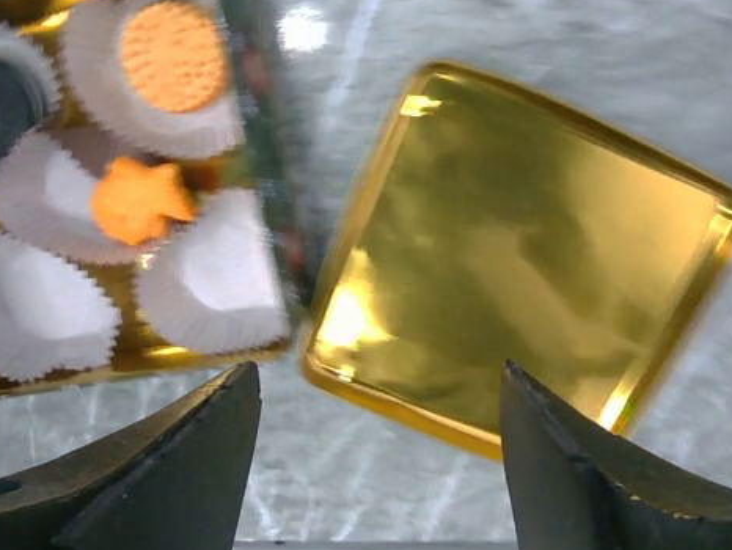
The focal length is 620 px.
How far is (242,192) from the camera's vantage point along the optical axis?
289 millimetres

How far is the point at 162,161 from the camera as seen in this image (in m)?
0.288

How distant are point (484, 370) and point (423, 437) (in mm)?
54

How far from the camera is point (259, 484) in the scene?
0.363 metres

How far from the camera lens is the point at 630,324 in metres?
0.311

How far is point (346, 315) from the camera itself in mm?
325

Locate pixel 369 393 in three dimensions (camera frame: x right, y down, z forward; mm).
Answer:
(2, 65, 334)

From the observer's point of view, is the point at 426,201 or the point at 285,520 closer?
the point at 426,201

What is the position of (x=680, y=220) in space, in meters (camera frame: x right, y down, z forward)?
(0.153, -0.027, 0.294)

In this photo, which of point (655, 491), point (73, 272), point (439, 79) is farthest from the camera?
point (73, 272)

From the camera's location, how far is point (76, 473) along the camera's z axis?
83 mm

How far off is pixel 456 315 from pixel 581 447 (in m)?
0.229

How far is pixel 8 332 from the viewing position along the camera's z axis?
0.330 meters

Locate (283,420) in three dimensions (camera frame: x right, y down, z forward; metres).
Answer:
(-0.046, 0.082, 0.349)

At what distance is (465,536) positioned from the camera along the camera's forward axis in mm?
358

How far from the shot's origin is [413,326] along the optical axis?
323 mm

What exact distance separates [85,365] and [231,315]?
0.077 meters

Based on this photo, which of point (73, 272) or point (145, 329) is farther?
point (73, 272)

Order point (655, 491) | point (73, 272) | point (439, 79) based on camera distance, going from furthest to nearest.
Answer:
point (73, 272) > point (439, 79) > point (655, 491)

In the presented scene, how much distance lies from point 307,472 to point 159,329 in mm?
121

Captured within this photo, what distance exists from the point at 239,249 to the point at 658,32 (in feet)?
0.736

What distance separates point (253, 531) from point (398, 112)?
0.260 metres
